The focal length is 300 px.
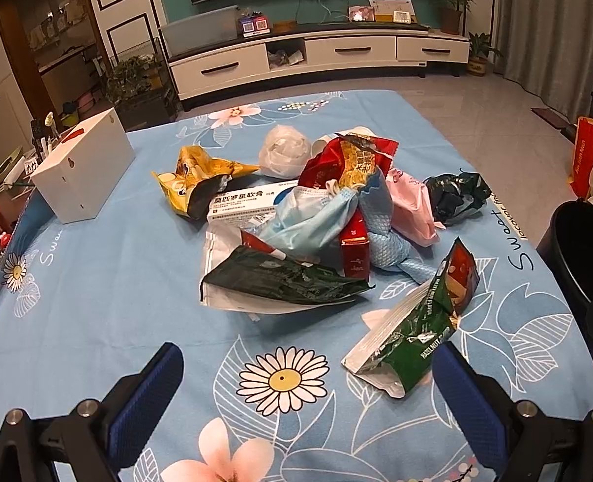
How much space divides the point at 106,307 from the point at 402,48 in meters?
2.094

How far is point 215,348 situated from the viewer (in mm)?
248

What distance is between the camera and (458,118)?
1335 mm

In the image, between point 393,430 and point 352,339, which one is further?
point 352,339

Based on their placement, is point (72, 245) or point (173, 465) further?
point (72, 245)

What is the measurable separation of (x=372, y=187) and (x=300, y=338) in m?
0.139

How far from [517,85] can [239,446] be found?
2.859 m

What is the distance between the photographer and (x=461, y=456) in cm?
15.7

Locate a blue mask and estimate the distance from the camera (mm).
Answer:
(314, 220), 232 mm

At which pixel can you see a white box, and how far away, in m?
[86,173], 0.393 m

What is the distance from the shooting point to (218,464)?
17.9cm

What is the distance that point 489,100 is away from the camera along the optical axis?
1.519 meters

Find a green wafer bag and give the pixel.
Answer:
(413, 333)

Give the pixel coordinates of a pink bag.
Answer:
[410, 207]

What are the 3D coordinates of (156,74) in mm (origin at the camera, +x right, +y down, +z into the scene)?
(-925, -1107, 1618)

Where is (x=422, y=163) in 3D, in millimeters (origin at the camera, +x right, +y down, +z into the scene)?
(174, -110, 388)

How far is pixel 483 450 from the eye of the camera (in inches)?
2.21

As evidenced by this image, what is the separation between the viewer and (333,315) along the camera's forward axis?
0.257 metres

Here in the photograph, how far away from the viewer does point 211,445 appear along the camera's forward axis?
0.625 ft

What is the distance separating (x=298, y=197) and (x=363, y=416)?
7.22 inches

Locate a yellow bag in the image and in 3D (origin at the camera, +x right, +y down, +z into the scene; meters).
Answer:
[196, 178], at (-0.112, -0.072, 0.324)

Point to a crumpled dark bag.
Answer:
[457,193]

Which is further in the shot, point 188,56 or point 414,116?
point 188,56
